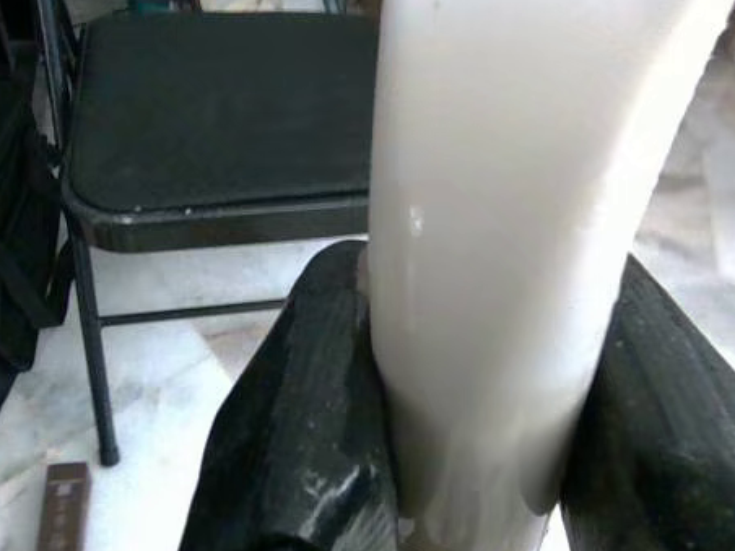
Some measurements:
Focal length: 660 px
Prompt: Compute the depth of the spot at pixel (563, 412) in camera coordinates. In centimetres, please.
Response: The distance between the lens and the spot at pixel (563, 412) is 6.3 centimetres.

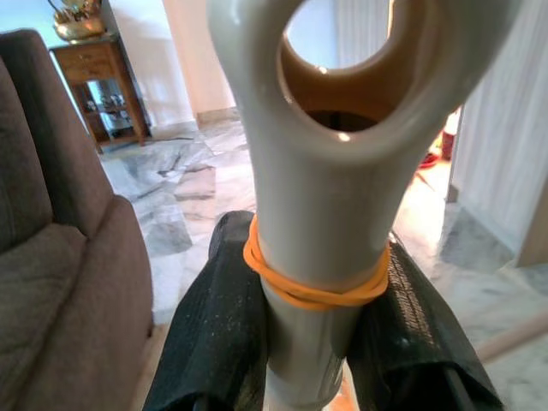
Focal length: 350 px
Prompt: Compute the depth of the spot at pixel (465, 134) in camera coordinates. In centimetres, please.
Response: The distance between the lens and the spot at pixel (465, 134) is 121.3 centimetres.

